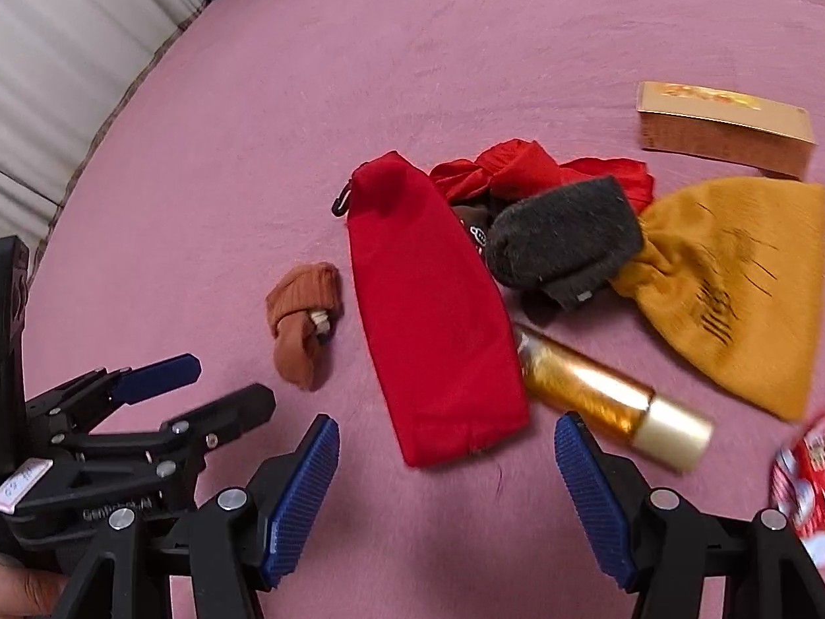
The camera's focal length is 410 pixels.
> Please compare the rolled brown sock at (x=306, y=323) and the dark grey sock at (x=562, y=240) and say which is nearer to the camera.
dark grey sock
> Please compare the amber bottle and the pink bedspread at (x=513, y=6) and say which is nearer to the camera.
amber bottle
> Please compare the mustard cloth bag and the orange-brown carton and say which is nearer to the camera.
mustard cloth bag
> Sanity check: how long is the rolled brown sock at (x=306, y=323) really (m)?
0.080
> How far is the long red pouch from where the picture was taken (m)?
0.195
